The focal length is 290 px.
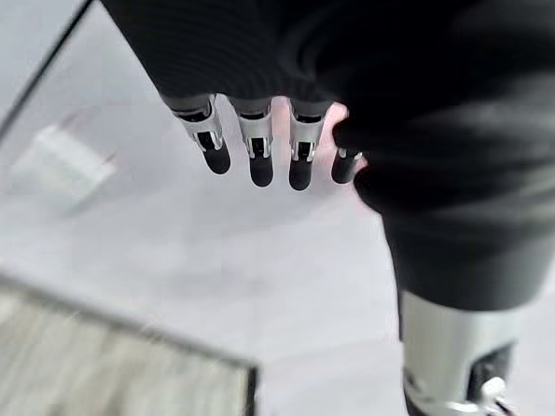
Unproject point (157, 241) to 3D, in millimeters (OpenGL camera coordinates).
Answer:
(-229, -64, -565)

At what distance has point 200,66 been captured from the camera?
3.11 inches

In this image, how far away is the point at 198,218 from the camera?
52.2cm

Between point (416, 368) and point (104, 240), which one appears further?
point (104, 240)

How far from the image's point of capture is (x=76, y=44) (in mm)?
332

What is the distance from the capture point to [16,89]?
366 mm

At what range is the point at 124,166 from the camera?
44.3cm

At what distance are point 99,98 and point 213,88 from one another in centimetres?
36.4

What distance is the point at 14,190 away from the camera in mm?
476

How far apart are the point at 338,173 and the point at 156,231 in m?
0.46

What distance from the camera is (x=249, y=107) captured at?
0.512ft

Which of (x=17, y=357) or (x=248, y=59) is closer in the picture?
(x=248, y=59)

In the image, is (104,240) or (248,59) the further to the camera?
(104,240)

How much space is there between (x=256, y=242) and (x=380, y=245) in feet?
0.83

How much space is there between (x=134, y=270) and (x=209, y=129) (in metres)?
0.58

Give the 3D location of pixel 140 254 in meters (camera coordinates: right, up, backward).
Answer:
(-0.275, -0.094, -0.595)

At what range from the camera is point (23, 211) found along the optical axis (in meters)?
0.51

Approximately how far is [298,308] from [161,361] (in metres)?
0.44

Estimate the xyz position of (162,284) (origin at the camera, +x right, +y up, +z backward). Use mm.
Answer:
(-266, -180, -682)

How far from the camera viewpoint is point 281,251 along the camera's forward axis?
59.4 centimetres

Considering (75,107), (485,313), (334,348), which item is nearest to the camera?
(485,313)

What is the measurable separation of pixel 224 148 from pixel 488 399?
0.16 m

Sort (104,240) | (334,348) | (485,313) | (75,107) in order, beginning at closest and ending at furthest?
(485,313) < (75,107) < (104,240) < (334,348)
